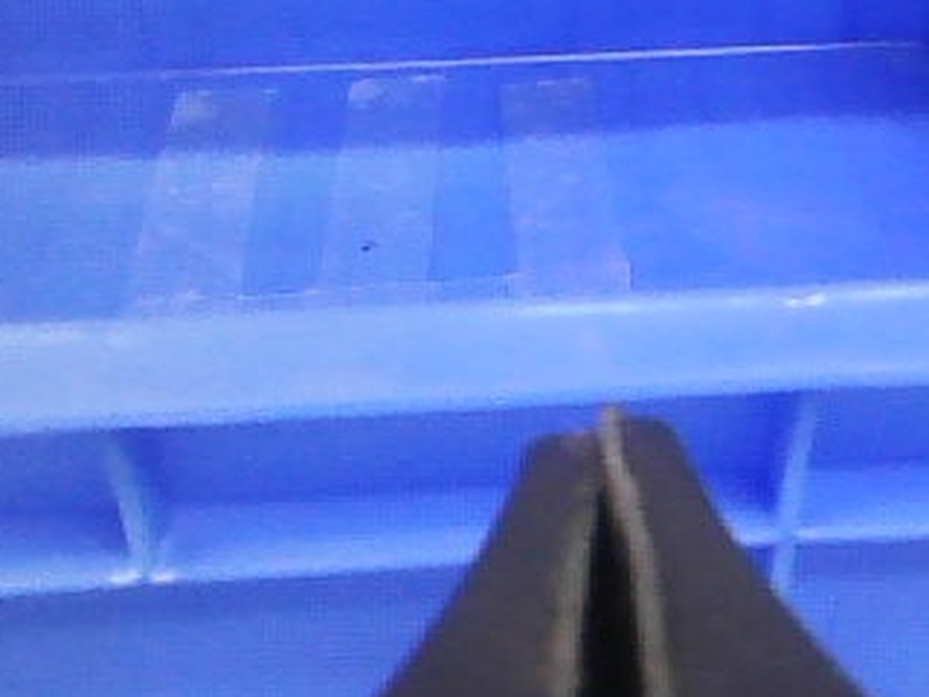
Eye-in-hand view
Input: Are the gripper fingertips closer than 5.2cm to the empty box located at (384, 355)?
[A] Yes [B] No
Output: A
